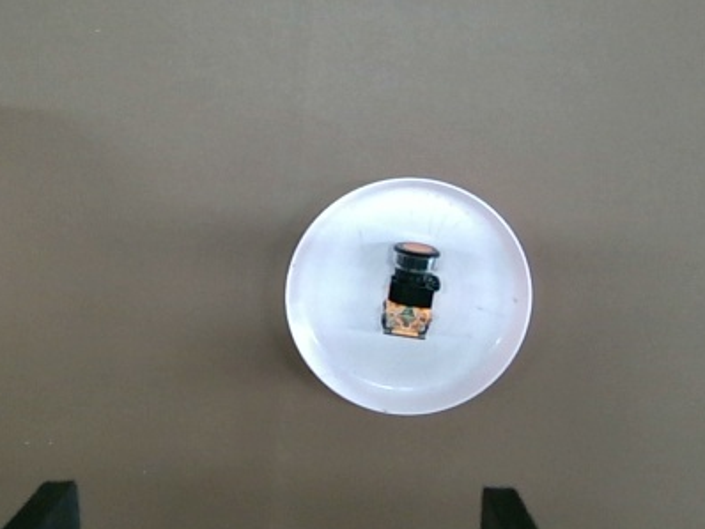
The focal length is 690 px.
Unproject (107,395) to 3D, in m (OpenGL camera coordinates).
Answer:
(-0.204, -0.108, -0.563)

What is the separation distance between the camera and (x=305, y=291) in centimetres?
53.1

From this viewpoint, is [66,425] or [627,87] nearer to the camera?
[627,87]

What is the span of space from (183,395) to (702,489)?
432 millimetres

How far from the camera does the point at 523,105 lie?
510mm

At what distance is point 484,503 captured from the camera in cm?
14.7

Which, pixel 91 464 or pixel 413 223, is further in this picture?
pixel 91 464

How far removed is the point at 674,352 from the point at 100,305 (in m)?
0.458

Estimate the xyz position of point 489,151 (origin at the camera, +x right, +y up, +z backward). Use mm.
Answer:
(103, 85, -517)

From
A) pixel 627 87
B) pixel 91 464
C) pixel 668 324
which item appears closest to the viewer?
pixel 627 87

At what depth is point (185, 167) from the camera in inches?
20.63

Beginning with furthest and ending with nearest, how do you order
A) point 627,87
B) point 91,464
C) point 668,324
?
point 91,464
point 668,324
point 627,87

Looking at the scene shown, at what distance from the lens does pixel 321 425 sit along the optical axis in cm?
56.4

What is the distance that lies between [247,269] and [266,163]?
8.5cm

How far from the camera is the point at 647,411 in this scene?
21.84 inches

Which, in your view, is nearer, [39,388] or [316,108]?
[316,108]

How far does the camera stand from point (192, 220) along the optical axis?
532mm

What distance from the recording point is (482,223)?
20.45 inches

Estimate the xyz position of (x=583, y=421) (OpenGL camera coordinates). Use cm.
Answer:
(18.6, -12.7, -55.8)

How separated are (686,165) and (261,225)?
12.74 inches

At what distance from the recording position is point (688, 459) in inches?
22.13

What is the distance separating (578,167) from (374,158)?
0.153m

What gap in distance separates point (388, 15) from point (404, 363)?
266mm
